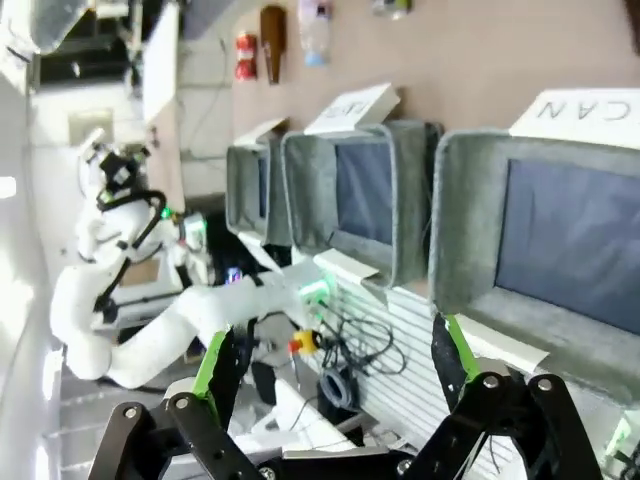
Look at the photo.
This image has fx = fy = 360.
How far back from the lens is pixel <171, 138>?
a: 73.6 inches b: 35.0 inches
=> a: 73.6 inches
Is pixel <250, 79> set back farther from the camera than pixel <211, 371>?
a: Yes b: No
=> a: Yes
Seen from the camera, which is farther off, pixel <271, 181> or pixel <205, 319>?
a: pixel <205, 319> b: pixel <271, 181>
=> a: pixel <205, 319>
